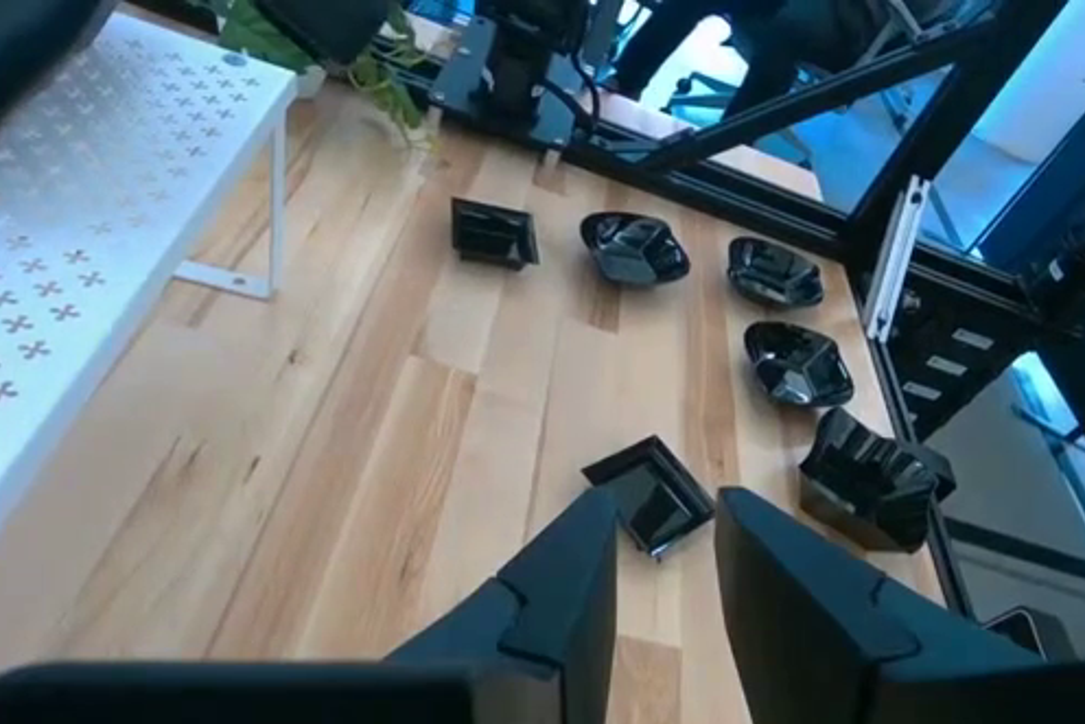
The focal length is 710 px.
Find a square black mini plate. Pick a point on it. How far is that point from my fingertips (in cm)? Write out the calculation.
Where the fingertips would meet: at (671, 525), depth ≈ 11.0 cm
Square black mini plate: at (661, 499), depth ≈ 41.3 cm
Ahead = object depth - fingertip depth = 41.3 - 11.0 = 30.3 cm
Right of the fingertips ≈ 2.2 cm
Down from the fingertips ≈ 3.8 cm
Straight-line distance = √(ahead² + right² + down²) = √(30.3² + 2.2² + 3.8²) = 30.6 cm
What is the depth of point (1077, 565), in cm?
185.3
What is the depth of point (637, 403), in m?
0.471
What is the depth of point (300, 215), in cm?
47.6
